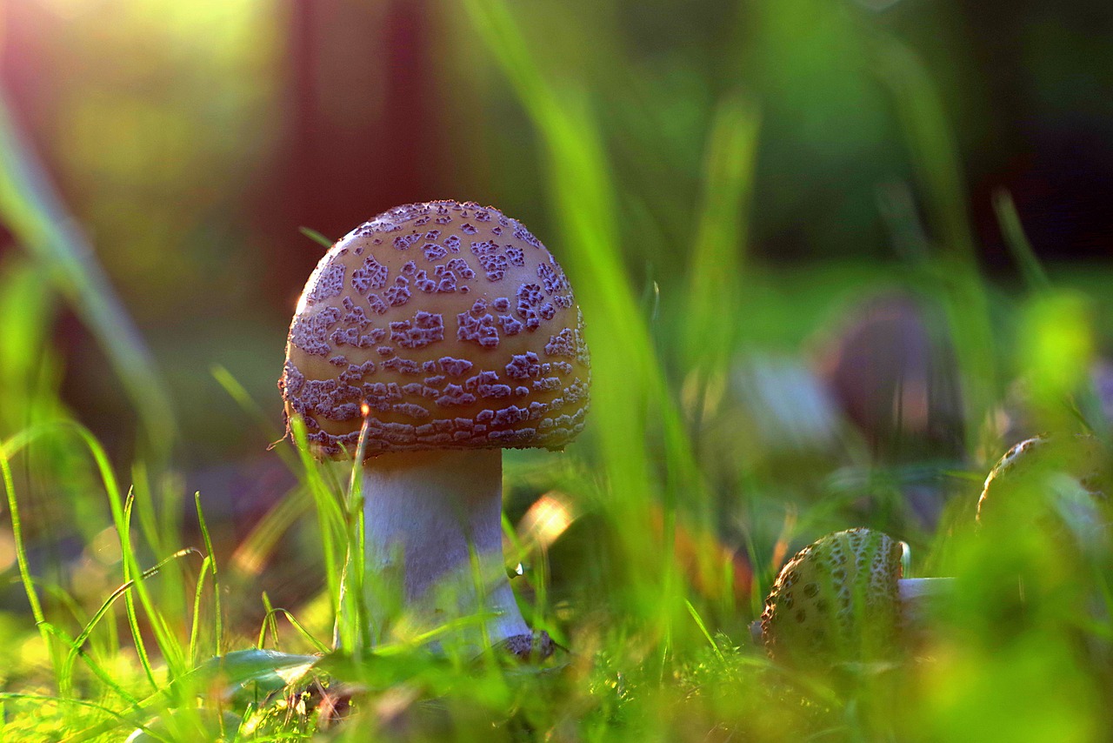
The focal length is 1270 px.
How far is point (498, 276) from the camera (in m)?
0.266
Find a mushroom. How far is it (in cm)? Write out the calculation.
Location: (438, 391)
Opposite edges: (432, 204), (445, 622)
Apparent span = sqrt((445 - 432)**2 + (622 - 204)**2) = 418 px
Physical span ~ 8.7 cm
Depth = focal length * physical span / apparent span = 1270 * 8.7 / 418 = 26.4 cm
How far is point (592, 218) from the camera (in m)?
0.204
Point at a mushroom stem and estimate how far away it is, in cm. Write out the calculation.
Location: (438, 543)
Opposite edges: (414, 453), (468, 640)
Apparent span = sqrt((468 - 414)**2 + (640 - 453)**2) = 195 px
Physical span ~ 4.3 cm
Depth = focal length * physical span / apparent span = 1270 * 4.3 / 195 = 28.0 cm
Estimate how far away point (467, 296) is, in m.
0.262
